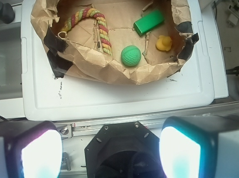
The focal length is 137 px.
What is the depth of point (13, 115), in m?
0.307
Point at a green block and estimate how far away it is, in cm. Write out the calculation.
Location: (148, 21)
Endpoints: (135, 30), (162, 15)
Size in the image = √((162 - 135)² + (30 - 15)²) = 31 px
Physical size ≈ 6.7 cm
Distance from the camera = focal length × physical size / size in the image = 137 × 6.7 / 31 = 29.6 cm
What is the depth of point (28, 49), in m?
0.307
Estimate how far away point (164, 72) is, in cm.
19.1
